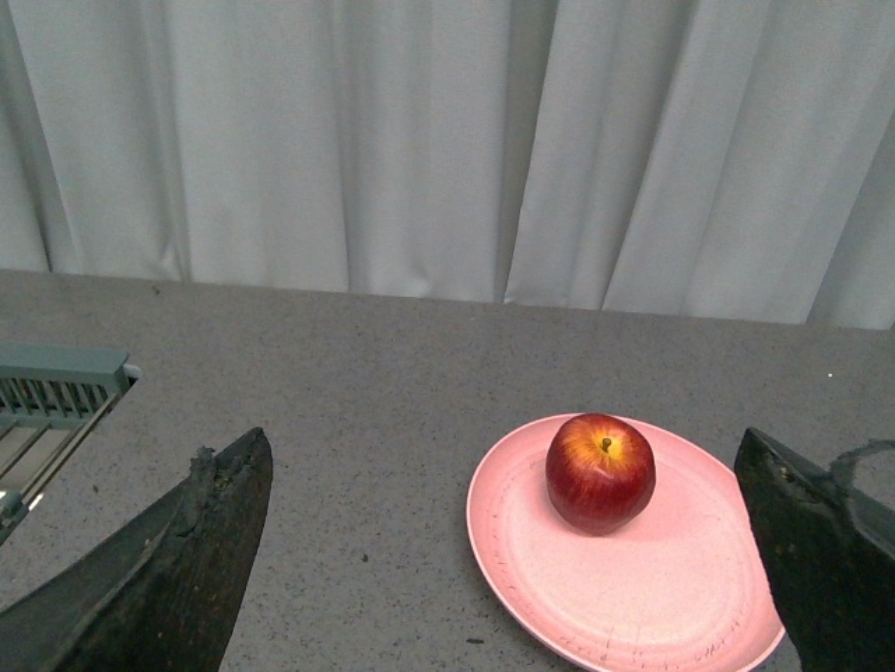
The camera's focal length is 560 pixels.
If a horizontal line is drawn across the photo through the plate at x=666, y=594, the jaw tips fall above it.
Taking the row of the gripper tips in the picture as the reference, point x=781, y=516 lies below it.
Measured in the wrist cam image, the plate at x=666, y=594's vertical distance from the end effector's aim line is 26.8 centimeters down.
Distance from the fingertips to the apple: 30.6 centimeters.
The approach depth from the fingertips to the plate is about 16.2 centimeters.
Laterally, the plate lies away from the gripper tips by 13.9 centimeters to the right.
